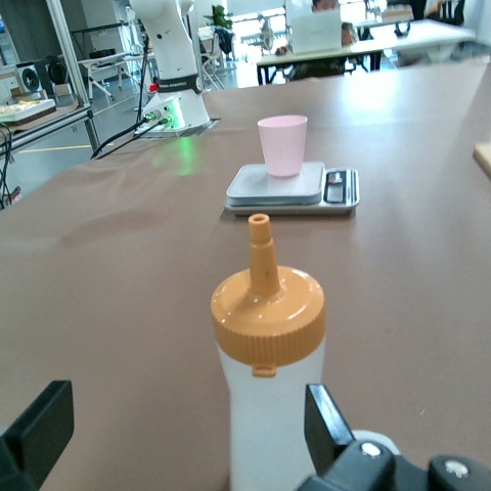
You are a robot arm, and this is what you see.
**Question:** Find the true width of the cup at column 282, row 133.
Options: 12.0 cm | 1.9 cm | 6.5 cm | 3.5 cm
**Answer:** 6.5 cm

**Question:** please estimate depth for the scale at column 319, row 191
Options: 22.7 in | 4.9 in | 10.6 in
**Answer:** 22.7 in

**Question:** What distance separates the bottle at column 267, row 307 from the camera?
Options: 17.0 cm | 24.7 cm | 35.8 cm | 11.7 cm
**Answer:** 17.0 cm

